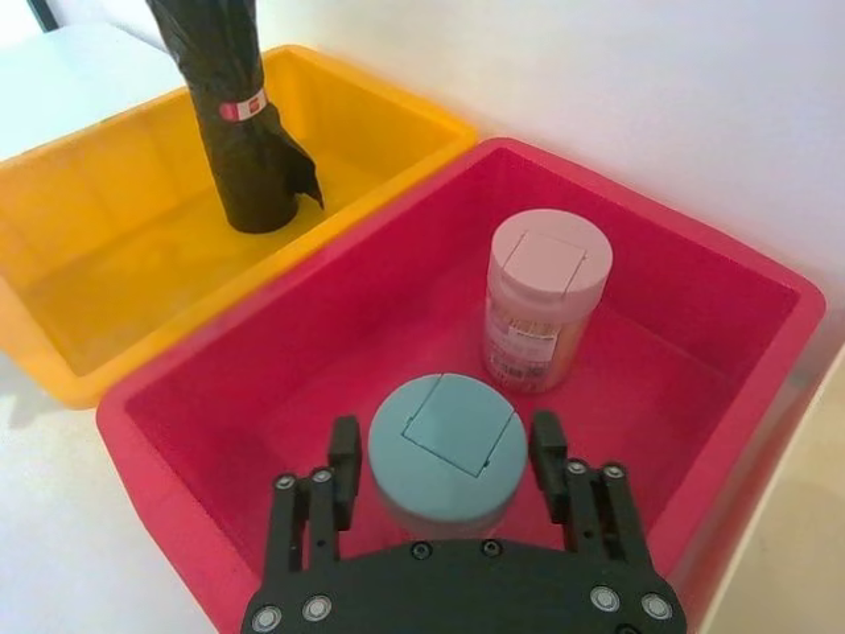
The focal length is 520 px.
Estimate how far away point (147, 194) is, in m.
0.331
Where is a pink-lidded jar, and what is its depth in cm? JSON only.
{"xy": [544, 297], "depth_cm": 20.2}
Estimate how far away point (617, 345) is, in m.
0.274
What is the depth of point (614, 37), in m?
0.238
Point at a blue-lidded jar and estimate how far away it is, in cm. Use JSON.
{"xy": [444, 449], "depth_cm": 15.6}
